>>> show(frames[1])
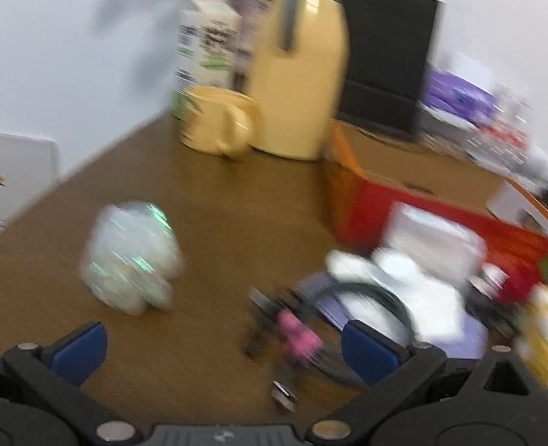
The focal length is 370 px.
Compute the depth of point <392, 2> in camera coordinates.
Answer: About 54.9 cm.
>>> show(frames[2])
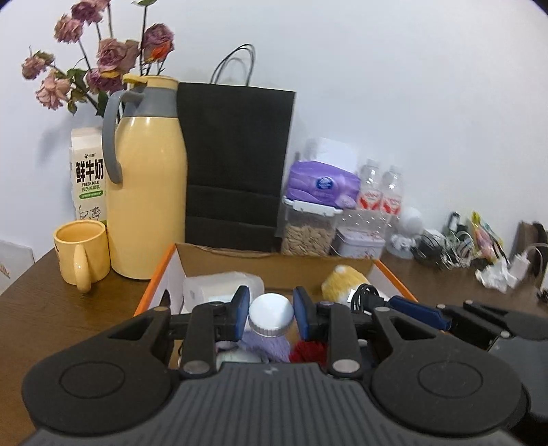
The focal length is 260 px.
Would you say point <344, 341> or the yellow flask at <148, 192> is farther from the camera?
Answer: The more distant is the yellow flask at <148, 192>.
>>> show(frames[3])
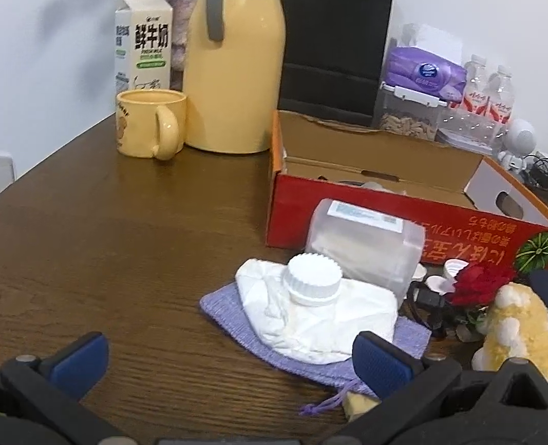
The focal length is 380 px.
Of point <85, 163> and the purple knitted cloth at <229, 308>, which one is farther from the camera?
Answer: The farther one is point <85, 163>.
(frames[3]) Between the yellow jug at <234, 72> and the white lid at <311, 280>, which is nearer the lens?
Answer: The white lid is in front.
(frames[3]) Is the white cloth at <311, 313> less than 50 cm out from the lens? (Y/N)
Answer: Y
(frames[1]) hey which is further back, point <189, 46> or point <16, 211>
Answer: My answer is point <16, 211>.
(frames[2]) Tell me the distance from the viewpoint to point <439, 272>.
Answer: The camera is 55.5 cm from point <439, 272>.
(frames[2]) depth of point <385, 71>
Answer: Maybe 50.1 cm.
